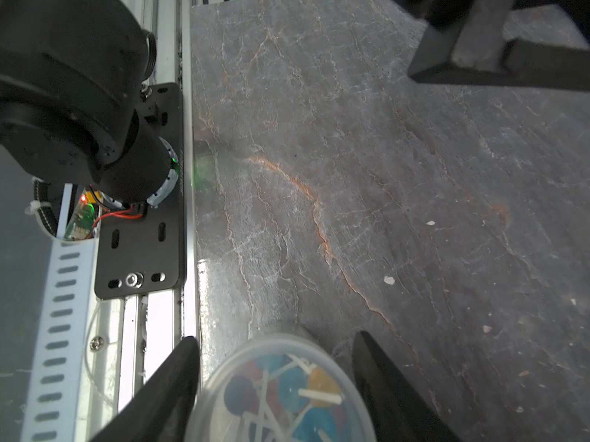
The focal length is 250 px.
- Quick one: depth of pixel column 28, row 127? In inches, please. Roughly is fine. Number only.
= 4
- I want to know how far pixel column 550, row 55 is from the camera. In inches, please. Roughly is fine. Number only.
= 4
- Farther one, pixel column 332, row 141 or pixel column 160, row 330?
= pixel column 332, row 141
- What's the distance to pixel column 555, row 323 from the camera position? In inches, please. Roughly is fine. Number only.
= 8
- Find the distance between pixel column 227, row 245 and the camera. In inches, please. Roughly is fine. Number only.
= 8
